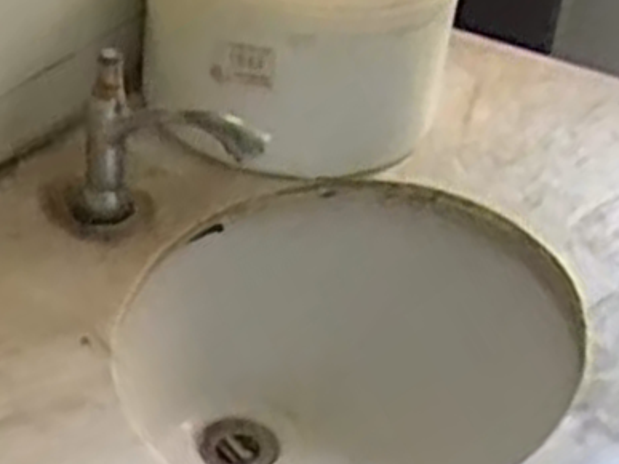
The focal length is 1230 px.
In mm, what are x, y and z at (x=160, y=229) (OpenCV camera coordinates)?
(-112, -2, 924)

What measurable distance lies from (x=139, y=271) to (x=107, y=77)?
0.466 feet

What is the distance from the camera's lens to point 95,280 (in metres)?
0.872

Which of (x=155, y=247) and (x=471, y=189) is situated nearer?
(x=155, y=247)

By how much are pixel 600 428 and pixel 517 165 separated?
0.301 meters

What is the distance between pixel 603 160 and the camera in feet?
3.601

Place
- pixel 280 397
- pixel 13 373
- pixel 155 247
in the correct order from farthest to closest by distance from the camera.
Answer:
pixel 280 397, pixel 155 247, pixel 13 373

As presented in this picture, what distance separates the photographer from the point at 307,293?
101.2 cm

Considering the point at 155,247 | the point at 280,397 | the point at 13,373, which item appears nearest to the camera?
the point at 13,373

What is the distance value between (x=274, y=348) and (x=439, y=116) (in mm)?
260

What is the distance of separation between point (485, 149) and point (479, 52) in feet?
0.570

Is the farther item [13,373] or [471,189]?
[471,189]

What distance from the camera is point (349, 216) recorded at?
1.017 m

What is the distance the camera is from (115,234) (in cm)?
92.2

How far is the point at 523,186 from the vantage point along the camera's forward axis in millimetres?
1039

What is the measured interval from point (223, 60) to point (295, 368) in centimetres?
25.6

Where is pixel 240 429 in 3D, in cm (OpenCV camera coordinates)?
(-5.5, 15.8, 99.2)

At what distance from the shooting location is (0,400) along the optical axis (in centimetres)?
77.0

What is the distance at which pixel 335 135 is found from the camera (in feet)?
3.351

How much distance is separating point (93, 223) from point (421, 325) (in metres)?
0.273

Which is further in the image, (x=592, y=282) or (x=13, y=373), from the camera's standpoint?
(x=592, y=282)

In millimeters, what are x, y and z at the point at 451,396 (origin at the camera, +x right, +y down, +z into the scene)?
(110, 127, 974)

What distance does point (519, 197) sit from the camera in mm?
1024
